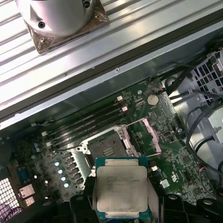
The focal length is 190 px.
### Measured from the camera, is pixel (52,157) farther than the cpu at pixel (120,189)?
Yep.

### Measured from the camera, is pixel (169,77) farther than pixel (170,42)?
Yep.

### From the camera, how far is pixel (162,164) in cm? Digits only.
33.0

